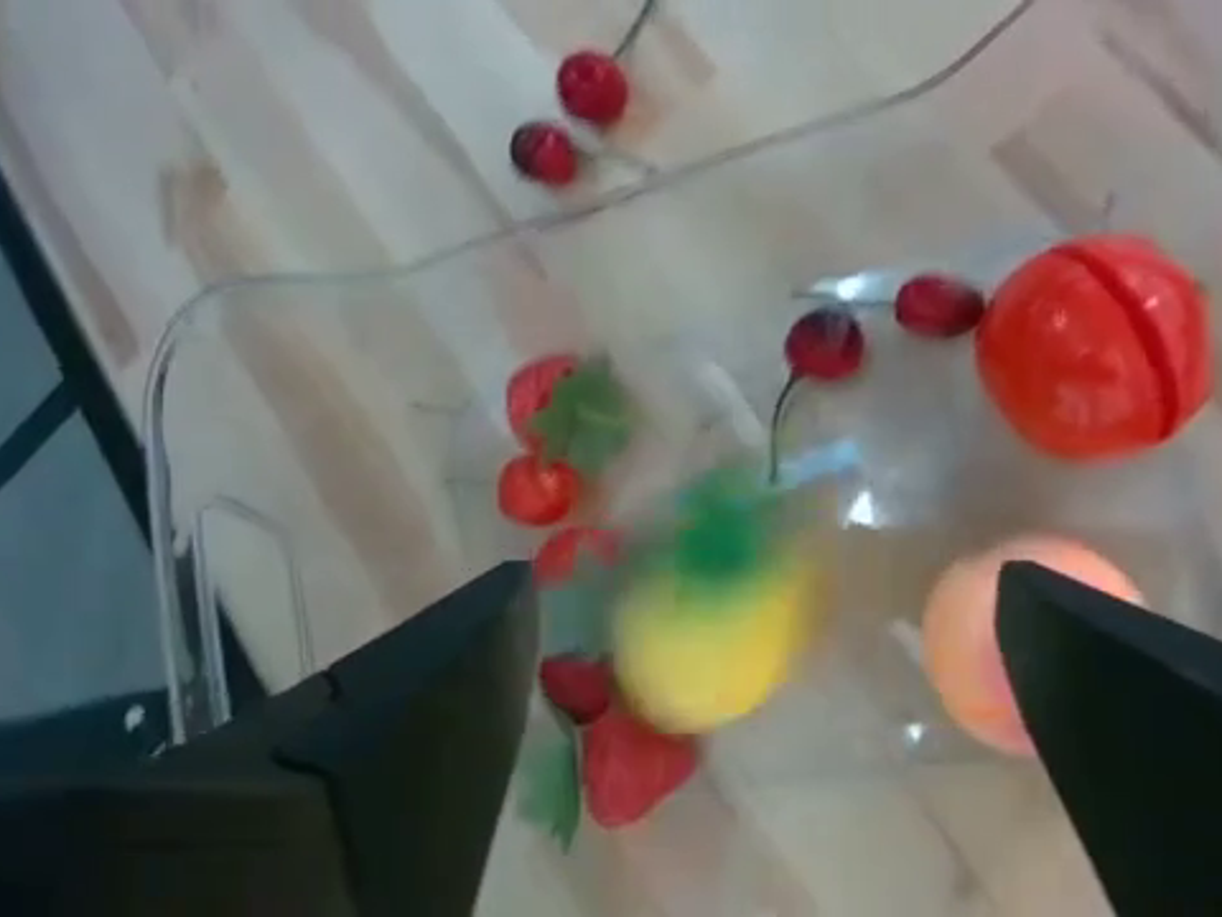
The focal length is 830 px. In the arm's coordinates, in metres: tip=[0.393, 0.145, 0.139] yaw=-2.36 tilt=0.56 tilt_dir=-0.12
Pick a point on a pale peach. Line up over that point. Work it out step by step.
Pale peach: pixel (971, 638)
Where the gripper would land: (927, 549)
Gap right in the picture ≈ 0.016 m
Gap up in the picture ≈ -0.018 m
Picture right, in the arm's axes = (cos(yaw), sin(yaw)) = (cos(-2.36), sin(-2.36)) = (-0.710, -0.704)
Picture up, in the arm's axes = (-sin(yaw), cos(yaw)) = (0.704, -0.710)
Move = gap right × picture right + gap up × picture up = 0.016 × (-0.710, -0.704) + (-0.018) × (0.704, -0.710) = (-0.024, 0.002) m
New position = tip + move = (0.393, 0.145) + (-0.024, 0.002) = (0.369, 0.147) m
Length of the move = √((-0.024)² + 0.002²) = 0.024 m
Lined up before moving (within 0.02 m)? 0.024 ≥ 0.02, so no
